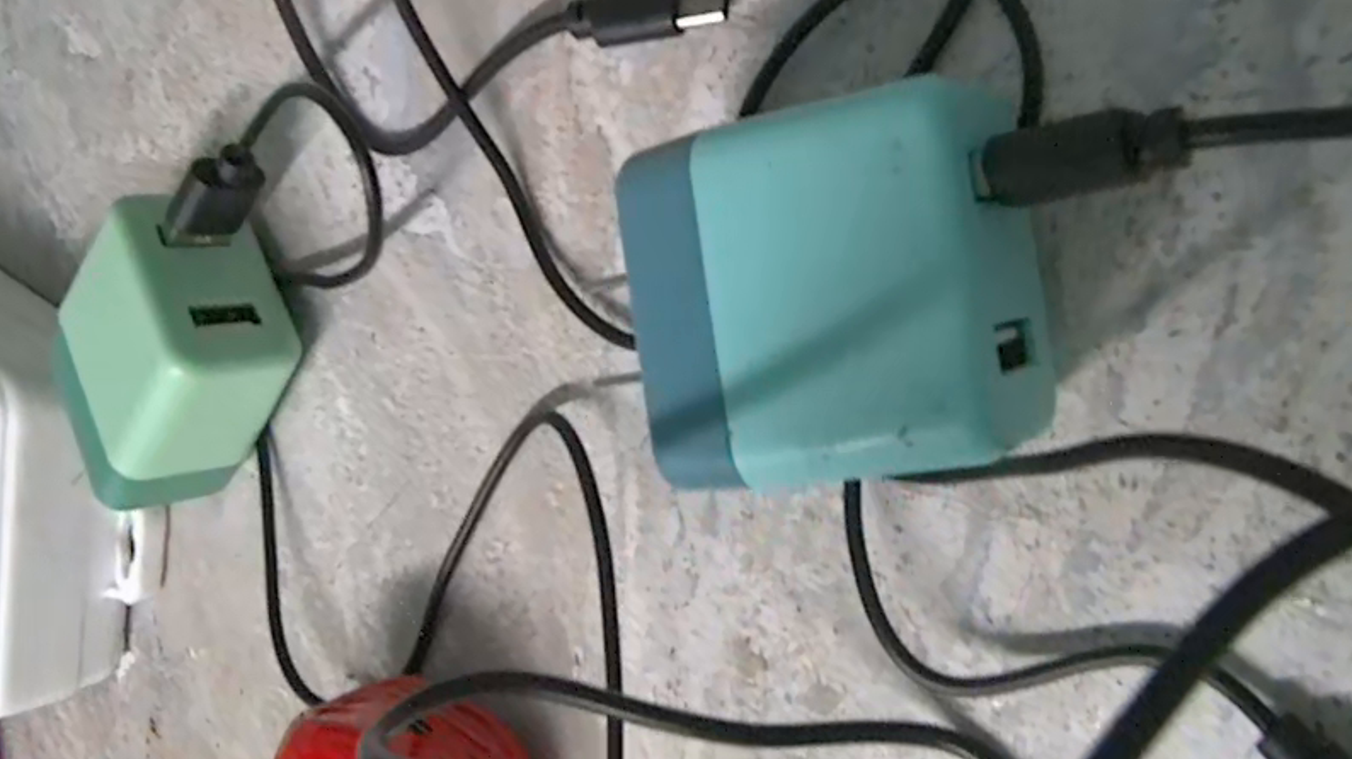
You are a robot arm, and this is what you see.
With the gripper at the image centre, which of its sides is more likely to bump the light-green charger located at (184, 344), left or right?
left
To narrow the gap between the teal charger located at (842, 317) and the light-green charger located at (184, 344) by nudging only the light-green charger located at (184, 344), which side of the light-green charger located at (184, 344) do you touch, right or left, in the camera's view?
left
